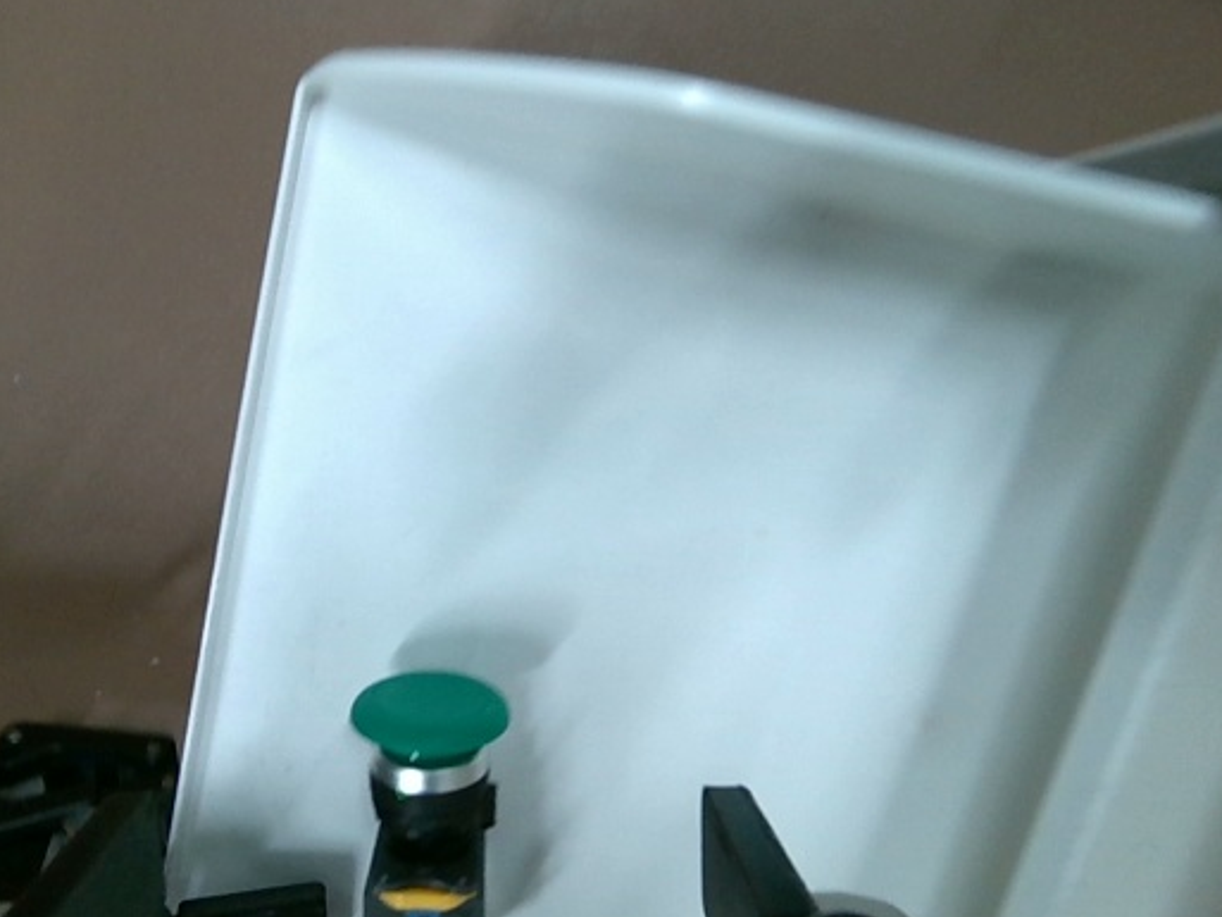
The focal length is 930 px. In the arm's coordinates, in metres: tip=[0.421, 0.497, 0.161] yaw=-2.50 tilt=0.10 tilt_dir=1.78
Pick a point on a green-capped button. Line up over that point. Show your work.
Green-capped button: at (432, 718)
Going straight down, the gripper lands at: (459, 636)
Error right in the picture ≈ -0.005 m
Error up in the picture ≈ -0.013 m
Picture right, in the arm's axes = (cos(yaw), sin(yaw)) = (cos(-2.50), sin(-2.50)) = (-0.801, -0.598)
Picture up, in the arm's axes = (-sin(yaw), cos(yaw)) = (0.598, -0.801)
Move = error right · picture right + error up · picture up = -0.005 · (-0.801, -0.598) + (-0.013) · (0.598, -0.801) = (-0.004, 0.013) m
Target = tip + move = (0.421, 0.497) + (-0.004, 0.013) = (0.417, 0.510) m
Length of the move = √((-0.004)² + 0.013²) = 0.014 m
Lined up before the move (within 0.02 m)? 0.014 < 0.02, so yes
